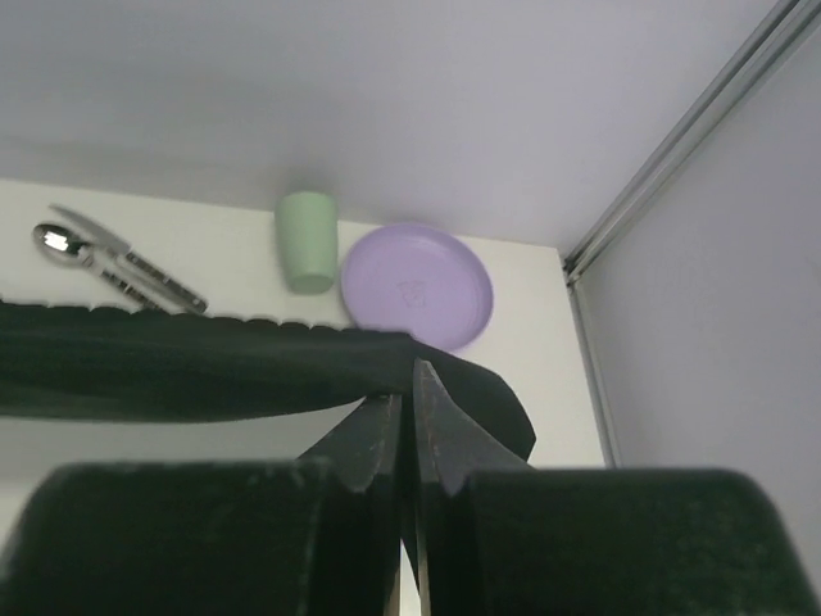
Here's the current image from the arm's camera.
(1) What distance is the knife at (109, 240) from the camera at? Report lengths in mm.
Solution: It's about 591 mm away.
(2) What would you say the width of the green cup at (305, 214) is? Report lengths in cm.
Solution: Around 7.0 cm, I'd say.
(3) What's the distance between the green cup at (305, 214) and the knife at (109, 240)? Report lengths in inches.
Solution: My estimate is 9.3 in.
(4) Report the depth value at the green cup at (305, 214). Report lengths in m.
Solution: Depth: 0.594 m.
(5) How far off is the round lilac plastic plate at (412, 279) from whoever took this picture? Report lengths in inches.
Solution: 26.0 in or so.
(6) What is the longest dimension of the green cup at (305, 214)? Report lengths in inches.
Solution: Roughly 4.7 in.
